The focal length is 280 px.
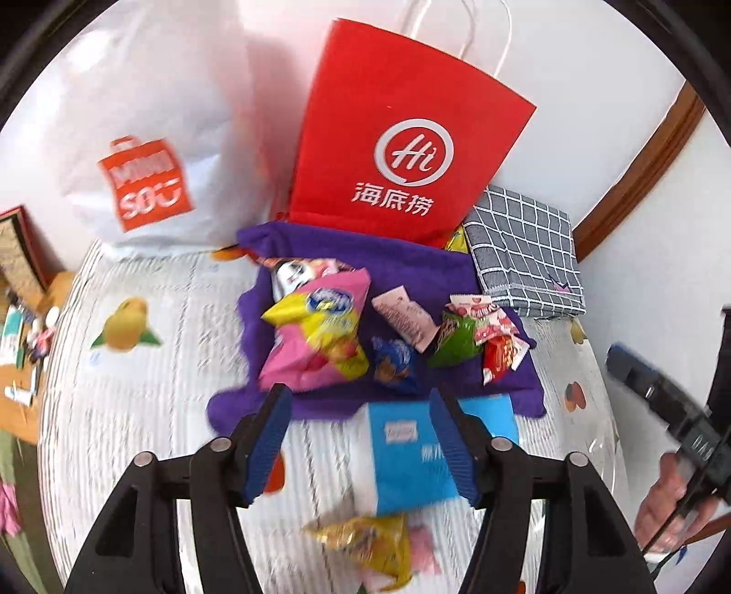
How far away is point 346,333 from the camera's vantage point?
21.6 centimetres

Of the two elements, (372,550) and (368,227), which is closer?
(372,550)

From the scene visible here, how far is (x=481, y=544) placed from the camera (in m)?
0.04

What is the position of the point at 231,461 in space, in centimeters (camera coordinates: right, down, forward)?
(-3.8, 4.3, 6.9)

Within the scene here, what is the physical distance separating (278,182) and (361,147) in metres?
0.18

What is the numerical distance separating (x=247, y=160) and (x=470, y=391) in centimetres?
33.9

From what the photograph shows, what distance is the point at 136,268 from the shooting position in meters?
0.25

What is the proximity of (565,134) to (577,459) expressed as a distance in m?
0.54

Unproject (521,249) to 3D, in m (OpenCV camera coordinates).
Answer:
(0.275, -0.115, 0.411)

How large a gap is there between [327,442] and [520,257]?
0.39 m

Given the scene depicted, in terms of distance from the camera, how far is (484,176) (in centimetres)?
28.1

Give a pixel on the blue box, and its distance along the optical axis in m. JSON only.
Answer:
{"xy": [430, 457], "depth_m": 0.188}

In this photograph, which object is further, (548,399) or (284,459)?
(548,399)

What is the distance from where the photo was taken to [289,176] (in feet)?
1.19

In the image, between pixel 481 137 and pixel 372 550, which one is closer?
pixel 372 550

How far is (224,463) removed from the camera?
2.61 inches

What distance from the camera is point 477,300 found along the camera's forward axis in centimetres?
33.3

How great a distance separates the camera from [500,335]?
0.967 feet
